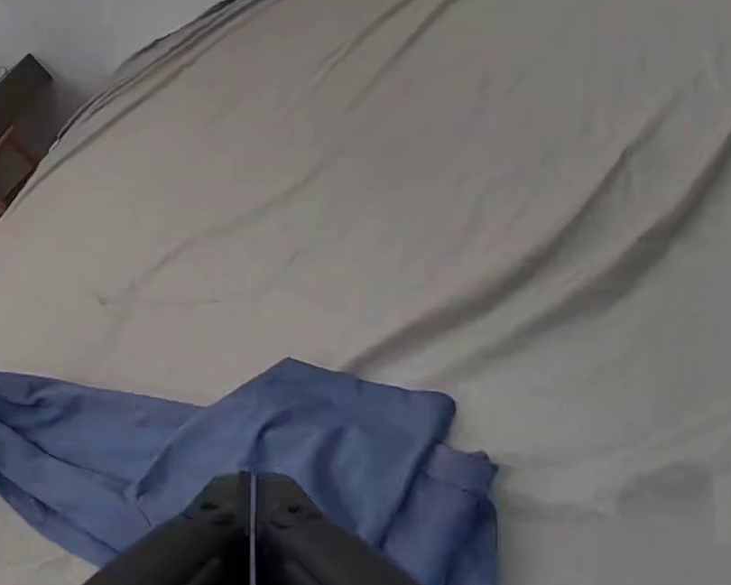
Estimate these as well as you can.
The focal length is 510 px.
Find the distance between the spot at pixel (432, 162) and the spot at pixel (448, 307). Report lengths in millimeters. Just about 169mm.
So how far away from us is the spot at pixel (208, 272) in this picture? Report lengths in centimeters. Estimated at 53.1cm.
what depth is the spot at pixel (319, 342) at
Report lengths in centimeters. About 41.0cm from the camera.
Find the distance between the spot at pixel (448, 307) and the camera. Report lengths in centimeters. It's roughly 37.8cm from the lens.
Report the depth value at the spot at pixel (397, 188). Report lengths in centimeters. Looks like 48.1cm.
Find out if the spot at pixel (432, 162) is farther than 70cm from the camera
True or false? false
